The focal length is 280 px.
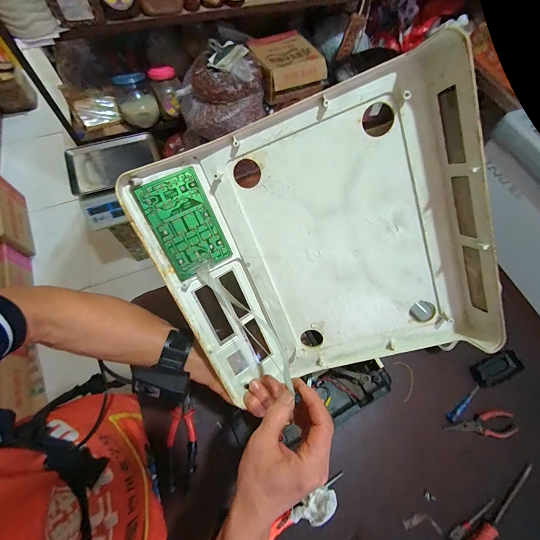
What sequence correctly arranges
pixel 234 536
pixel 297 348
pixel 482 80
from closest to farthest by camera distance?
pixel 234 536
pixel 297 348
pixel 482 80

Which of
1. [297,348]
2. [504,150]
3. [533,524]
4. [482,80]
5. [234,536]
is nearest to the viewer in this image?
[234,536]

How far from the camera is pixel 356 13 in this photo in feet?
3.532

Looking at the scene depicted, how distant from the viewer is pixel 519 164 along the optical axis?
1.015 meters

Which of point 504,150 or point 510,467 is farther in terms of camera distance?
point 504,150

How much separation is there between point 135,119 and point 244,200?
1073 millimetres

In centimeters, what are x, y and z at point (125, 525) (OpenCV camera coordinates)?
(-19.5, 34.6, 37.6)

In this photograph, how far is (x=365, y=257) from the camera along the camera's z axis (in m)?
0.347

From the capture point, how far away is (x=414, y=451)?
58.6 centimetres

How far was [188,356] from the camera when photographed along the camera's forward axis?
0.387 metres

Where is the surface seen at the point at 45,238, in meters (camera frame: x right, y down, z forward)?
(-1.243, -0.175, 1.533)

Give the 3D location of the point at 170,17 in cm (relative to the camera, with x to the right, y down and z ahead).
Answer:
(-32.2, -81.1, 89.1)

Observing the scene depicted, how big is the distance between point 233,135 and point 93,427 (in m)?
0.459

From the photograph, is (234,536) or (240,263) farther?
(240,263)

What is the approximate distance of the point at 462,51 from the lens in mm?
235

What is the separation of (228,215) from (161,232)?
0.080m

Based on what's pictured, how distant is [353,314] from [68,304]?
1.186 feet

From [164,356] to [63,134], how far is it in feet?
6.793

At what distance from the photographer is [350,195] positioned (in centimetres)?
32.2

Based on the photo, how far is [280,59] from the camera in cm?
103.0

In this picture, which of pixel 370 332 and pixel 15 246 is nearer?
pixel 370 332

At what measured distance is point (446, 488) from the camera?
555 mm

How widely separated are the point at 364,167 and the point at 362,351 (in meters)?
0.247
